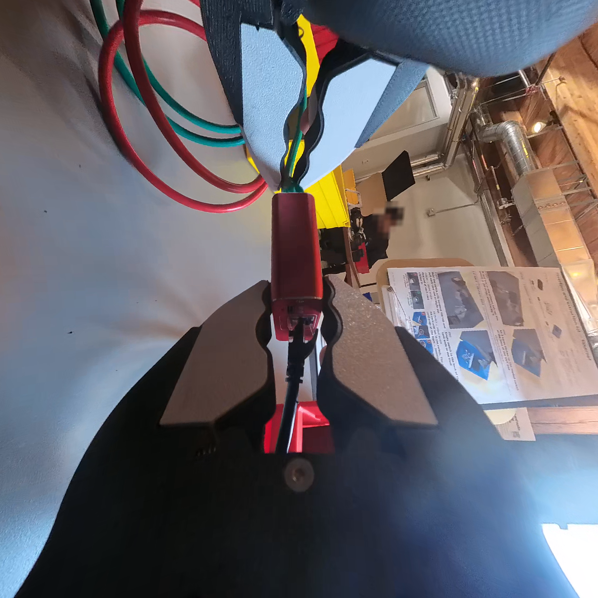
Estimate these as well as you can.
the surface at [454, 211] vs the surface at [216, 150] nearer: The surface at [216, 150].
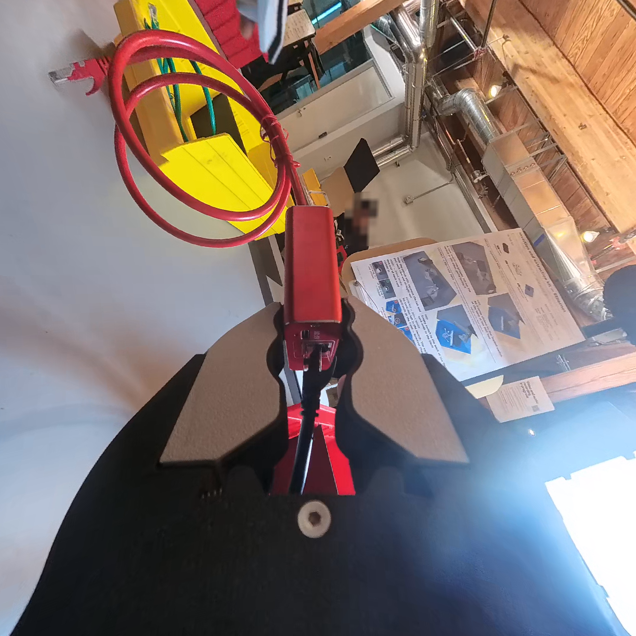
the surface at [303, 28] vs the surface at [389, 34] nearer: The surface at [303, 28].
